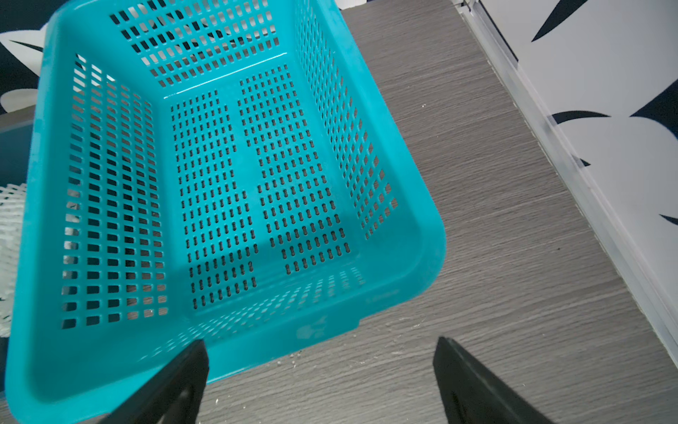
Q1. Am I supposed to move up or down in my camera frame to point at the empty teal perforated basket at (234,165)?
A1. Up

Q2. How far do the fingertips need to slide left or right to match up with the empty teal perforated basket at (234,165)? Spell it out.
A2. Left: one hundred twelve millimetres

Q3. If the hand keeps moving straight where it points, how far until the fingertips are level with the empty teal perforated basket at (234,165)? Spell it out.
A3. Two hundred eleven millimetres

